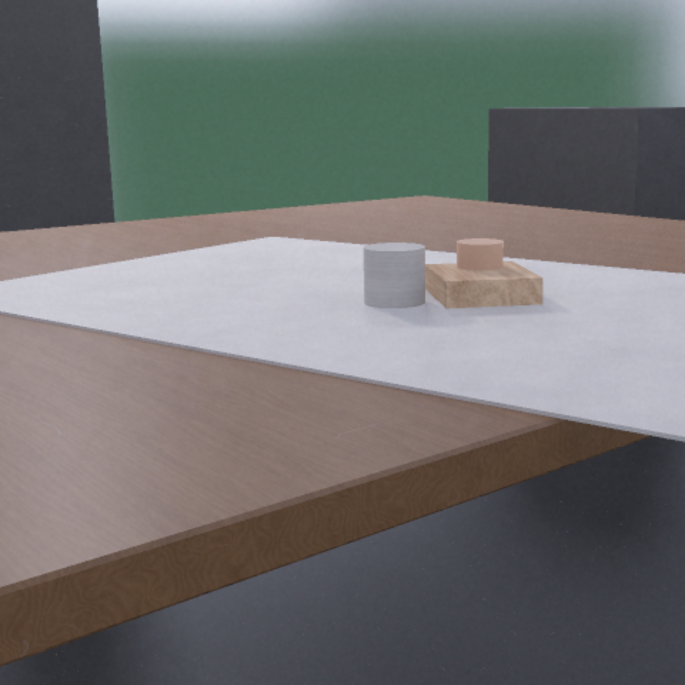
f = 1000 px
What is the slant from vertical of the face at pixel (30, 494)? 90 deg
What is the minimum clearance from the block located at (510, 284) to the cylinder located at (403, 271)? 10 mm
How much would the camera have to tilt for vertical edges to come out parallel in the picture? 13 deg
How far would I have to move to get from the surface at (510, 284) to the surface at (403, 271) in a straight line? 81 mm
